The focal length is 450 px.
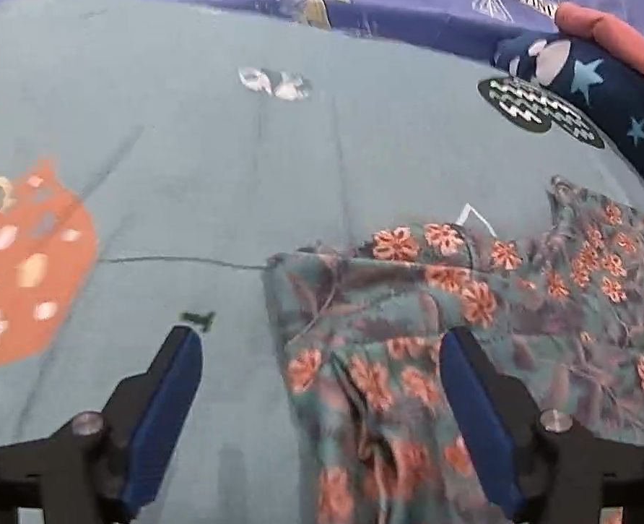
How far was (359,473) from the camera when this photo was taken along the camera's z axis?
0.128 m

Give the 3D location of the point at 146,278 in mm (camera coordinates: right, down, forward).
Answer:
(-69, 7, 167)

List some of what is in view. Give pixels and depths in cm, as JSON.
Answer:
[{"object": "teal bedspread", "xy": [208, 172], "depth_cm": 20.8}]

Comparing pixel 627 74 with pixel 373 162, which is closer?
pixel 373 162

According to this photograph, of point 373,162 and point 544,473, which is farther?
point 373,162

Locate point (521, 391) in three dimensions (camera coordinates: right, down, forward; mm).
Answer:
(43, 28, 86)

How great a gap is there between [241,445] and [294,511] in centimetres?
2.8

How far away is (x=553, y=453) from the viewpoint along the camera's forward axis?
67mm

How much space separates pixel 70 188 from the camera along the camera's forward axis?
195 millimetres

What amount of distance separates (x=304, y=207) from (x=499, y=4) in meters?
0.610

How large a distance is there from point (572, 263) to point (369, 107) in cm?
15.6

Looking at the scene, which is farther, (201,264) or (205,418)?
(201,264)

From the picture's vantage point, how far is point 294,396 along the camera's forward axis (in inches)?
5.81

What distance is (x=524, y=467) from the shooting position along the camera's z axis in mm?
68

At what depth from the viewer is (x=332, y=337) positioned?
0.164 m

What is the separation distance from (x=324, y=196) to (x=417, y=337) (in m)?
0.083

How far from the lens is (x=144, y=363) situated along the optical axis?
146 mm

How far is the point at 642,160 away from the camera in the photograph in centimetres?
32.8
